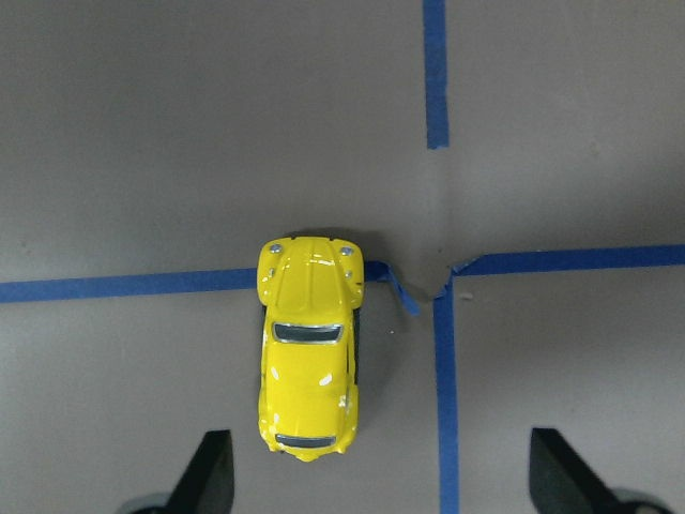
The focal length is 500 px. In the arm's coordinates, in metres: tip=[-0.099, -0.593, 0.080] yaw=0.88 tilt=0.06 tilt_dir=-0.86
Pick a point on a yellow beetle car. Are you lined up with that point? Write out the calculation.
Yellow beetle car: pixel (310, 277)
Going straight down, the gripper lands at: (372, 346)
Gap right in the image ≈ -0.028 m
Gap up in the image ≈ 0.040 m
Image right, in the arm's axes = (cos(yaw), sin(yaw)) = (cos(0.88), sin(0.88)) = (0.637, 0.771)
Image up, in the arm's axes = (-sin(yaw), cos(yaw)) = (-0.771, 0.637)
Move = gap right · image right + gap up · image up = -0.028 · (0.637, 0.771) + 0.040 · (-0.771, 0.637) = (-0.049, 0.004) m
New position = tip + move = (-0.099, -0.593) + (-0.049, 0.004) = (-0.148, -0.589) m
Length of the move = √((-0.049)² + 0.004²) = 0.049 m
Lined up (within 0.02 m)? 0.049 ≥ 0.02, so no
